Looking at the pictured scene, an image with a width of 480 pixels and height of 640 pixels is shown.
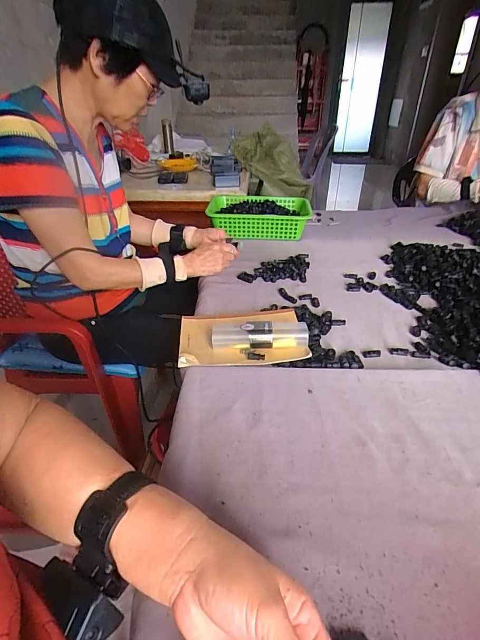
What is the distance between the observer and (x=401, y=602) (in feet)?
0.990

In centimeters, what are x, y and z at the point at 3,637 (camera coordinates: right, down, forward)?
(-11.3, 15.2, 17.5)

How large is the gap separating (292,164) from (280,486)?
2.203m

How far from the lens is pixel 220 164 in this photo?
2.211 metres

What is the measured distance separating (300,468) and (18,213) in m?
0.637

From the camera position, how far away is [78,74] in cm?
65.7

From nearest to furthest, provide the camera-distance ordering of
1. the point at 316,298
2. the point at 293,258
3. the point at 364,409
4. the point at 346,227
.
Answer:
the point at 364,409 → the point at 316,298 → the point at 293,258 → the point at 346,227

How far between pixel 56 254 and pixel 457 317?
75.1cm

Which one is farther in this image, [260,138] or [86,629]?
[260,138]

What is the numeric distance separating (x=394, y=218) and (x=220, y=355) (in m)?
0.914

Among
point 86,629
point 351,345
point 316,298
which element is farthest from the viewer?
point 316,298

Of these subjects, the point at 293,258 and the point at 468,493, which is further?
the point at 293,258

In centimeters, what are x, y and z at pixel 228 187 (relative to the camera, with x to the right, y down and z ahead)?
(-5.7, -66.3, 182.4)

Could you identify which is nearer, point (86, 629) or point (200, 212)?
point (86, 629)

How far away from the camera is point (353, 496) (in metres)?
0.377

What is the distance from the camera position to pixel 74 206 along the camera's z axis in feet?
2.183

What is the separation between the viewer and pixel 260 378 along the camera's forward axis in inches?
20.92

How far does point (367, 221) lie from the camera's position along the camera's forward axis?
47.29 inches

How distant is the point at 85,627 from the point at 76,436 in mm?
131

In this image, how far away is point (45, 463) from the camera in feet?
0.952

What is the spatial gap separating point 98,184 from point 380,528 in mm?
775

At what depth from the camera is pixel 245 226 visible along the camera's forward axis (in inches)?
40.29

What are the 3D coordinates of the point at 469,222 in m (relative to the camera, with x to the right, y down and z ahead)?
(0.726, -0.309, 1.148)
